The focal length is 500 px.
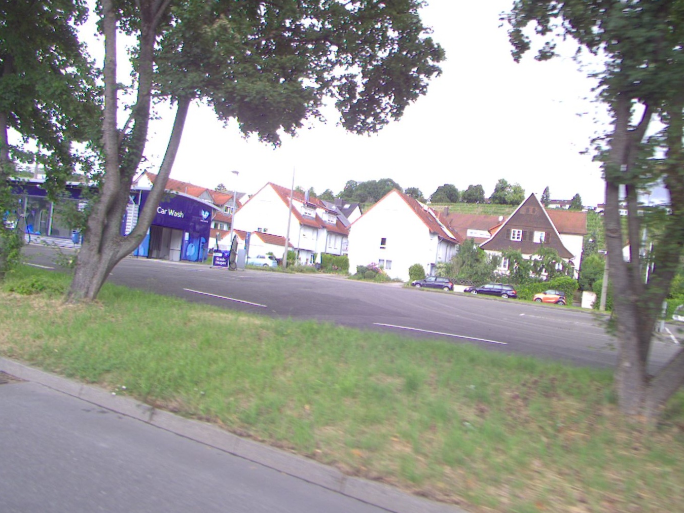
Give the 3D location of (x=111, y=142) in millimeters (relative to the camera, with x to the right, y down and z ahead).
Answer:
(-3593, -1709, 8293)

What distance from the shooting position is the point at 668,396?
4.29 metres

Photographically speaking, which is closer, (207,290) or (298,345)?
(298,345)

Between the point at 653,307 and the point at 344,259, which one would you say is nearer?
the point at 653,307

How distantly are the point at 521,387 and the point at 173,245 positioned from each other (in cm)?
3382

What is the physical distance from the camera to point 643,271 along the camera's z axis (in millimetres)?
4502

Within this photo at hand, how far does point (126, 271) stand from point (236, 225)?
1928 inches

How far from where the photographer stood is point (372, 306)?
14.8 m

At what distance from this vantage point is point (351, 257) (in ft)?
192

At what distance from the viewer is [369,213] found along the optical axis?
57.7 m

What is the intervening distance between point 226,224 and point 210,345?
7118 centimetres

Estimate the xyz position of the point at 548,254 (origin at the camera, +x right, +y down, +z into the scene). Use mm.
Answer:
(20075, -246, 47116)

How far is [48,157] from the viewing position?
10.3m

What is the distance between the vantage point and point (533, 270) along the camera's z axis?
1844 inches

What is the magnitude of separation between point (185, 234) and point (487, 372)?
31990mm

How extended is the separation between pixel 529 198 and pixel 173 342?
49723mm

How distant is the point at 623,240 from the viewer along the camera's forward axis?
4.46 m

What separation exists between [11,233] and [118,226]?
303cm

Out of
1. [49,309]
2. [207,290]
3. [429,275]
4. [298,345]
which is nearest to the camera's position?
[298,345]

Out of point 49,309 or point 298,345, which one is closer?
point 298,345

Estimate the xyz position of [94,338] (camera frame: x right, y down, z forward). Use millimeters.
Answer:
(-3004, 972, 6314)

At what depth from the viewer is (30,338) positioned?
641 cm

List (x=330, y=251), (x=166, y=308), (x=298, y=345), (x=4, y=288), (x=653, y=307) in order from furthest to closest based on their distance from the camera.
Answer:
1. (x=330, y=251)
2. (x=4, y=288)
3. (x=166, y=308)
4. (x=298, y=345)
5. (x=653, y=307)
